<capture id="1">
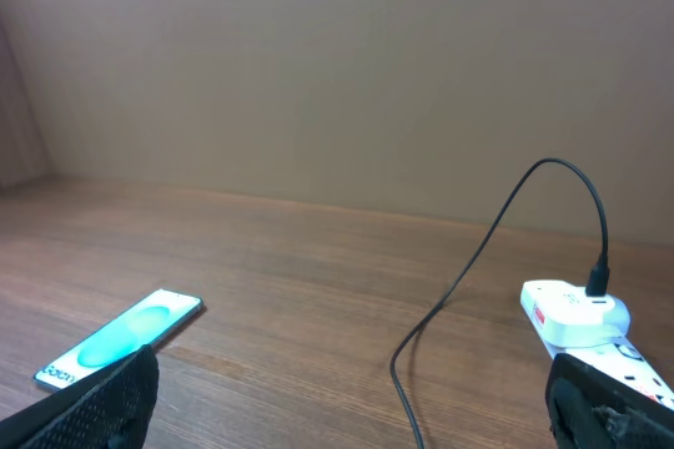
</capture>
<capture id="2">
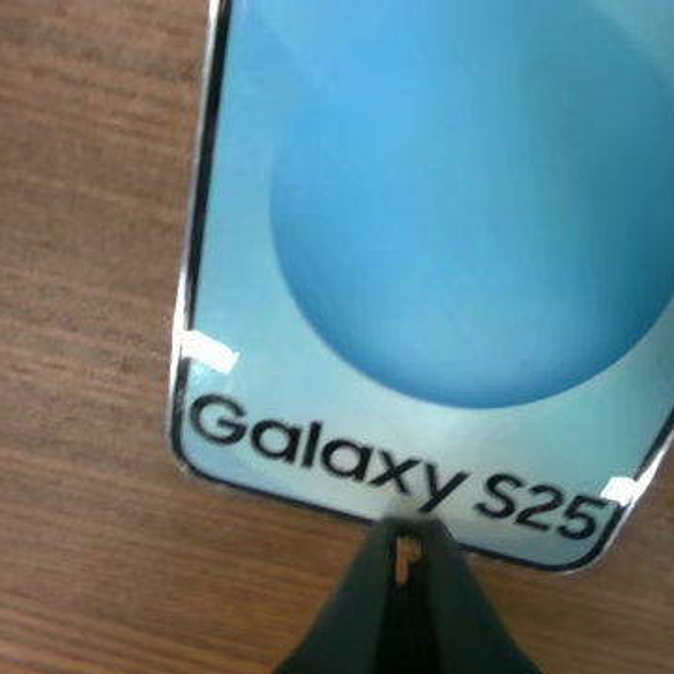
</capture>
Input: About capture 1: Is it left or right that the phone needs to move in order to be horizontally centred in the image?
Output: right
